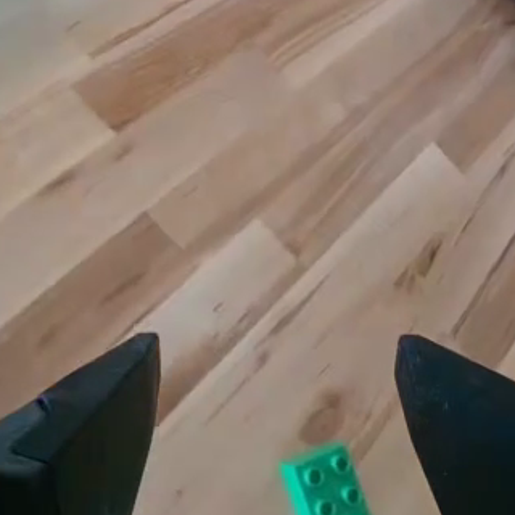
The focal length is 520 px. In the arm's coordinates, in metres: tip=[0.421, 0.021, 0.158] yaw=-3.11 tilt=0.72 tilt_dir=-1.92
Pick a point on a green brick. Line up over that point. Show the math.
Green brick: at (332, 499)
Spot straight below the gripper: (158, 406)
Gap right in the image ~ 0.085 m
Gap up in the image ~ -0.045 m
Image right, in the arm's axes = (cos(yaw), sin(yaw)) = (cos(-3.11), sin(-3.11)) = (-1.000, -0.032)
Image up, in the arm's axes = (-sin(yaw), cos(yaw)) = (0.032, -1.000)
Move = gap right * image right + gap up * image up = 0.085 * (-1.000, -0.032) + (-0.045) * (0.032, -1.000) = (-0.086, 0.042) m
Target = tip + move = (0.421, 0.021) + (-0.086, 0.042) = (0.335, 0.063) m
Distance to move = sqrt((-0.086)**2 + 0.042**2) = 0.096 m
Lined up before moving (within 0.02 m)? 0.096 >= 0.02, so no
